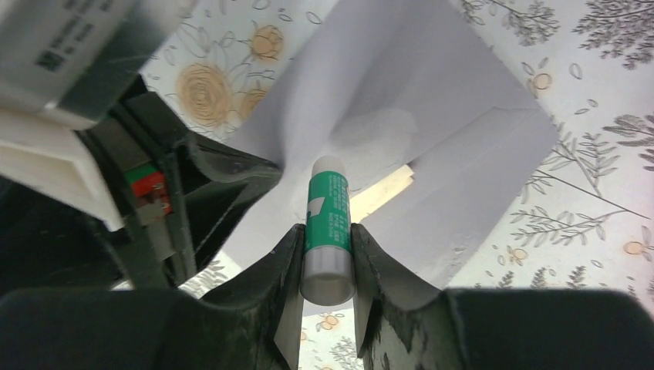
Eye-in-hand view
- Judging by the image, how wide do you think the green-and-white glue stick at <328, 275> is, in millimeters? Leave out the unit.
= 17
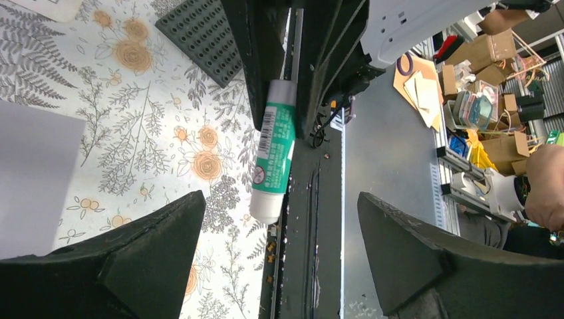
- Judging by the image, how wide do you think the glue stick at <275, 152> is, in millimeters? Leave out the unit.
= 19
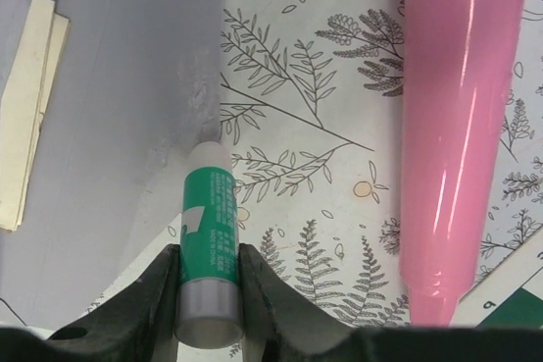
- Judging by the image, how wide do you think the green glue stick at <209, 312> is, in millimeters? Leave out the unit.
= 18
